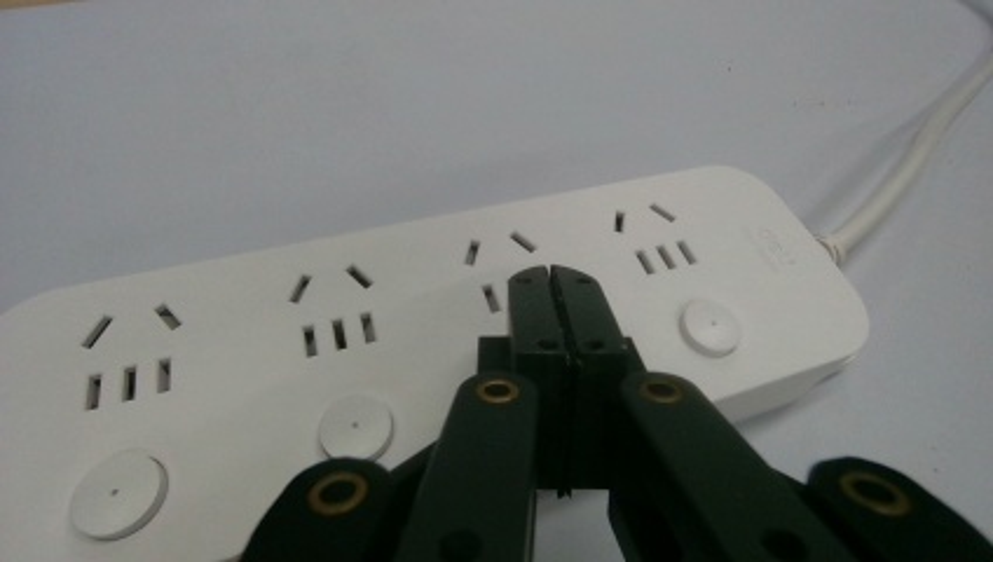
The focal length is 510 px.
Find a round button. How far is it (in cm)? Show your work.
Pixel: (710, 326)
Opposite edges: (683, 312), (737, 345)
Size in pixels = sqrt((737 - 683)^2 + (345 - 312)^2) = 63 px
Physical size ≈ 1.4 cm
Depth = focal length * physical size / size in pixels = 510 * 1.4 / 63 = 11.3 cm
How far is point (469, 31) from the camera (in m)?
0.240
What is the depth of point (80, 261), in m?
0.155
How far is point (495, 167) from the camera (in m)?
0.191
